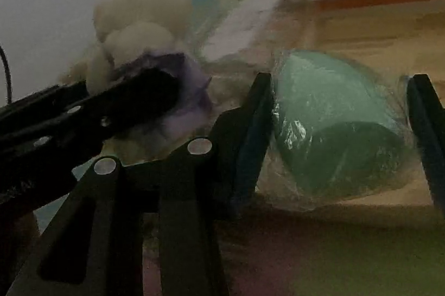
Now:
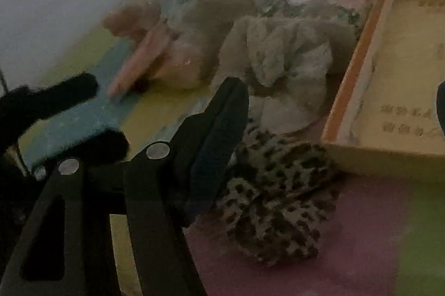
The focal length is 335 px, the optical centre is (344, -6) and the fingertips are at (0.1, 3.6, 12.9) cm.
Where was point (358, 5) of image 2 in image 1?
[263, 59]
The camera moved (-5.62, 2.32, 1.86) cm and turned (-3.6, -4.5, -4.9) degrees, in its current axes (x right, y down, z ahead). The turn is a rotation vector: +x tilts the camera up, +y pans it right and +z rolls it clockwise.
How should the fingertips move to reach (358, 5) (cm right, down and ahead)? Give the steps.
Match in image 1: (263, 59)
Lens distortion: small
Corrected for the turn = (263, 59) rotated by (3.6, 4.5, 4.9) degrees = (287, 31)
Parallax in x = 287 − 358 = -71 px
Pixels from centre = 287 − 344 = -57 px
Depth = (focal length × move right − pixels from centre × move ahead) ÷ parallax = (335 × (-5.62) − (-57) × 1.86) ÷ (-71) = (-1882.7 − (-106.02)) ÷ (-71) = -1776.68 ÷ (-71) = 25.0 cm
Right of the camera = (x − centre x) × depth ÷ focal length = (358 − 344) × 25.0 ÷ 335 = 1.0 cm
Down from the camera = (y − centre y) × depth ÷ focal length = (5 − (-6)) × 25.0 ÷ 335 = 0.8 cm
Offset = (right, down, depth) − fingertips = (1.0, 0.8, 25.0) − (0.1, 3.6, 12.9) = (0.9, -2.8, 12.1) cm
Between the fingers? no
